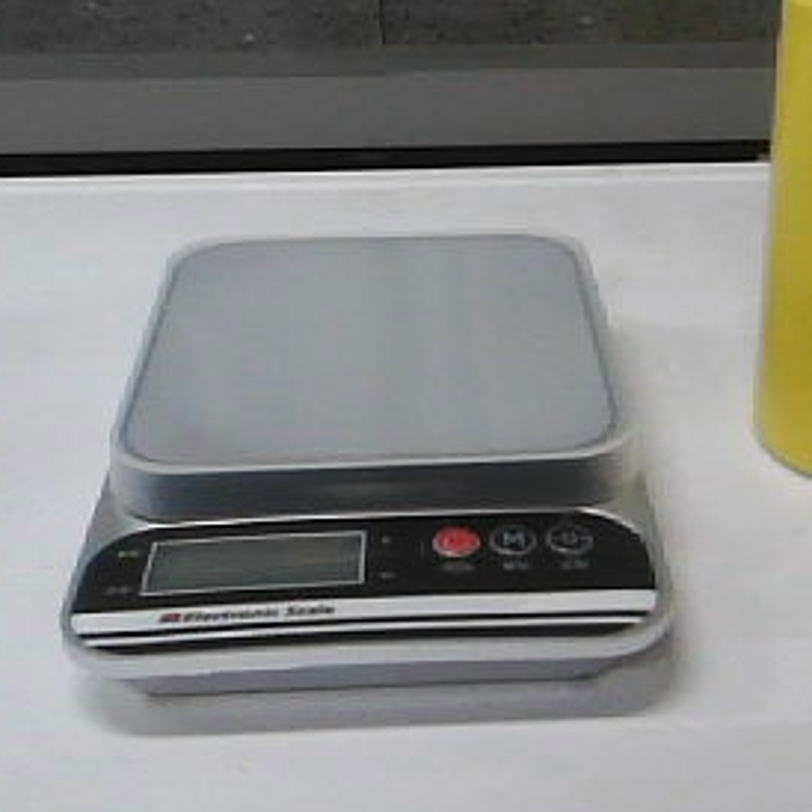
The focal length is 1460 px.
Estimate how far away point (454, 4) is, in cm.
63.6
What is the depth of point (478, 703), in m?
0.344
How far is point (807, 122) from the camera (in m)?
0.398
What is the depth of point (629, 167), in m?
0.657
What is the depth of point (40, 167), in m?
0.660
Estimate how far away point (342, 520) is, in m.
0.376
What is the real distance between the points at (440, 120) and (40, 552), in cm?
32.9
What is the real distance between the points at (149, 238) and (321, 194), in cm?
8.2
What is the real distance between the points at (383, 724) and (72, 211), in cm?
34.2
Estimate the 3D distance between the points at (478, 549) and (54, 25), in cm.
37.1
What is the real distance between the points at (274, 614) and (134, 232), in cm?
28.8
